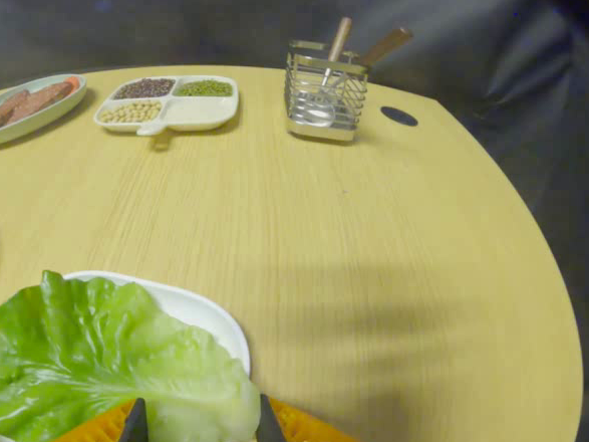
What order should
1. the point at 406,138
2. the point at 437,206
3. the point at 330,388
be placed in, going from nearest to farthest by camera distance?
the point at 330,388 → the point at 437,206 → the point at 406,138

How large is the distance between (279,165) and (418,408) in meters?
0.26

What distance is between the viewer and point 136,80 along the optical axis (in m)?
0.41

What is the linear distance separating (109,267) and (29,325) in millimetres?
78

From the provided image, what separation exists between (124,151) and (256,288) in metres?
0.22

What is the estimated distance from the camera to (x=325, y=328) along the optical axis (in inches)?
7.60

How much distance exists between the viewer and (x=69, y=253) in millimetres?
199

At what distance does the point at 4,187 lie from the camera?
24.0 cm

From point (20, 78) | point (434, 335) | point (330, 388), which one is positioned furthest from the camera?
point (20, 78)

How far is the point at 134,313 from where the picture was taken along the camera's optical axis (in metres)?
0.15

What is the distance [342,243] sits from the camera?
250mm

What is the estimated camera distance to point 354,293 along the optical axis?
0.22 meters

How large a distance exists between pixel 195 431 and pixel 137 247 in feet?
0.49

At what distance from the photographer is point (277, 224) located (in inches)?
9.93

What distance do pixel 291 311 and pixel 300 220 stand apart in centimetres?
9.0

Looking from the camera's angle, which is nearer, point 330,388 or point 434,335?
point 330,388

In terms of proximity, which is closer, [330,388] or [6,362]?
[6,362]

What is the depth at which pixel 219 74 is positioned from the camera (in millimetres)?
501

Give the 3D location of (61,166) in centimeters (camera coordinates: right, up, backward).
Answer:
(-22.9, 7.6, -27.2)

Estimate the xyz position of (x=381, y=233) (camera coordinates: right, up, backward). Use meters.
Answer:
(0.072, -0.009, -0.266)

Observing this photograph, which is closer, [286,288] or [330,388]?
[330,388]

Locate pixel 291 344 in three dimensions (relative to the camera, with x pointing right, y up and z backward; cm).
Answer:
(0.1, -8.1, -18.1)

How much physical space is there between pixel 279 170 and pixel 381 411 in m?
0.24
